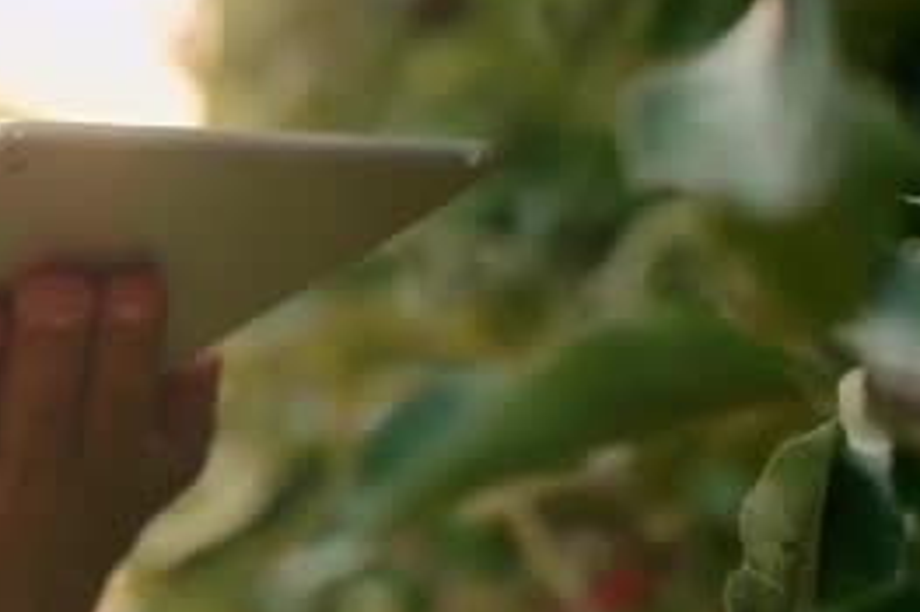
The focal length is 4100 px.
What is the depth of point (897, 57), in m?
1.014
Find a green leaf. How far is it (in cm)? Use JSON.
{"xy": [582, 410], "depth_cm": 84.9}
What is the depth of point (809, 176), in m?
0.639
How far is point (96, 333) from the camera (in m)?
1.068
